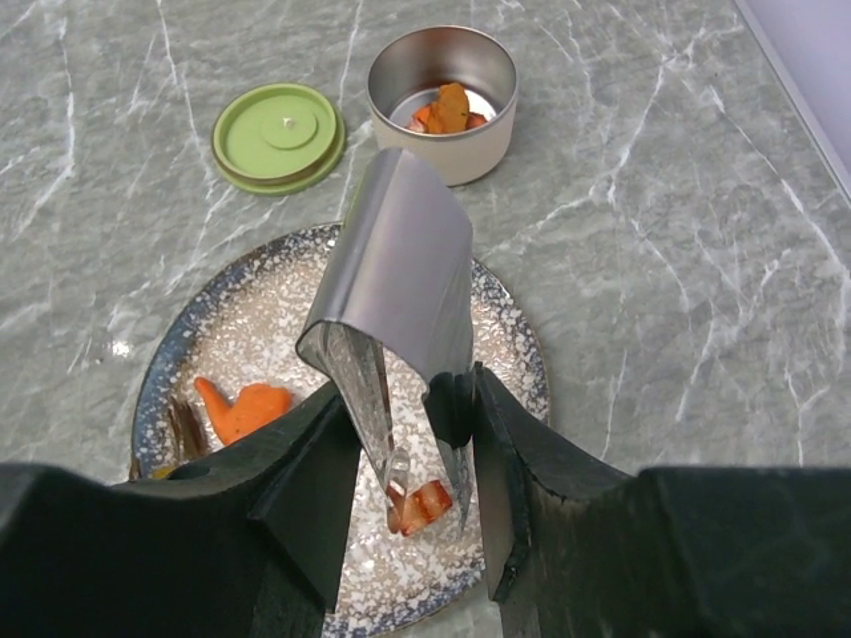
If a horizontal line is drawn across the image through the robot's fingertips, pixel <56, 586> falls below it.
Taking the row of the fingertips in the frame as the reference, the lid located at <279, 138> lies above it.
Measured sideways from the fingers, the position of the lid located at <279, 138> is 12.9 centimetres to the left.
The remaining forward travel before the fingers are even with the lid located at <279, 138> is 31.6 centimetres.
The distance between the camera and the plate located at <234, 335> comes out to 37.6 centimetres.
